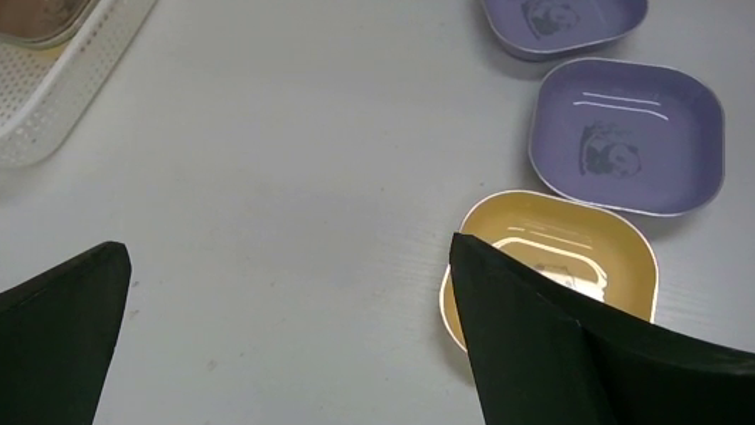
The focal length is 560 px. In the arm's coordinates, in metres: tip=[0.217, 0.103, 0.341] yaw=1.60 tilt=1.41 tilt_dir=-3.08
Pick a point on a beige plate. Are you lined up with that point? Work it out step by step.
Beige plate: at (585, 248)
Going straight down, the gripper lands at: (384, 415)
Error right in the picture ~ 0.167 m
Error up in the picture ~ 0.115 m
Picture right, in the arm's axes = (cos(yaw), sin(yaw)) = (cos(1.60), sin(1.60)) = (-0.029, 1.000)
Picture up, in the arm's axes = (-sin(yaw), cos(yaw)) = (-1.000, -0.029)
Move = error right * picture right + error up * picture up = 0.167 * (-0.029, 1.000) + 0.115 * (-1.000, -0.029) = (-0.120, 0.164) m
New position = tip + move = (0.217, 0.103) + (-0.120, 0.164) = (0.097, 0.267) m
Length of the move = sqrt((-0.120)**2 + 0.164**2) = 0.203 m
Lined up (within 0.02 m)? 0.203 >= 0.02, so no
